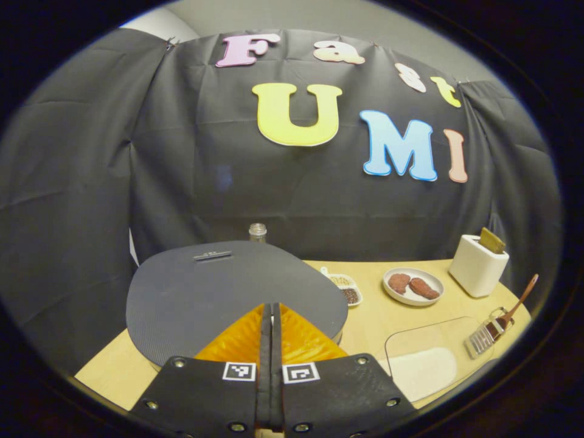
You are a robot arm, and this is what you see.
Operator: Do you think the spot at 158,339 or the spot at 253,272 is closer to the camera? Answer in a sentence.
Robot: That's the spot at 158,339.
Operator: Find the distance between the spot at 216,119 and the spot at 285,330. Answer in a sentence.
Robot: They're about 29.8 inches apart.
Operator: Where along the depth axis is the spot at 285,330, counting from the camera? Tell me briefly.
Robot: Around 4.0 inches.
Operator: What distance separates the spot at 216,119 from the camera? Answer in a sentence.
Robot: I'd estimate 23.6 inches.
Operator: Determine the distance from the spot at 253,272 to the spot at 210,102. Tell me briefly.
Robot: Approximately 29.5 inches.
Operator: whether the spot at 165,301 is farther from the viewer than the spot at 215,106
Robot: No
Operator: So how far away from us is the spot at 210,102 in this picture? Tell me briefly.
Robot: Close to 22.9 inches.
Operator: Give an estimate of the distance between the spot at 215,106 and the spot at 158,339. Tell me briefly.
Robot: About 31.4 inches.
